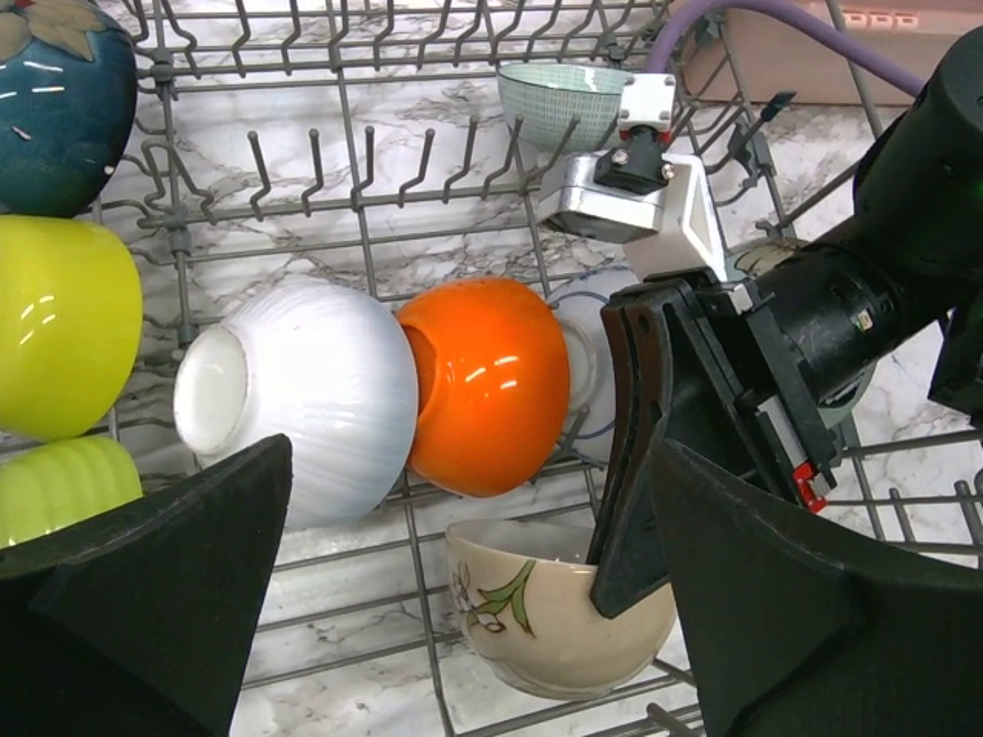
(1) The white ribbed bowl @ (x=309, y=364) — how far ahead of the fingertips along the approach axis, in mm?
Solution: Roughly 80mm ahead of the tips.
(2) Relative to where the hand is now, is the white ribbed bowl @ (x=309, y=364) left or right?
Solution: left
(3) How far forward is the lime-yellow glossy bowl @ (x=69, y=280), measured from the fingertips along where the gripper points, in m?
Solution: 0.118m ahead.
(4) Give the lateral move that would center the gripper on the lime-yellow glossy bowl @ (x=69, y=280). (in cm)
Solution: Best guess: 17.9cm to the left.
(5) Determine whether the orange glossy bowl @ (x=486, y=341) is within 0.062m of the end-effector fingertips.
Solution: no
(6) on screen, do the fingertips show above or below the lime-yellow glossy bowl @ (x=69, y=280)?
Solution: In the image, the fingertips are below the lime-yellow glossy bowl @ (x=69, y=280).
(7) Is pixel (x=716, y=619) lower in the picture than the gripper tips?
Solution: Yes.
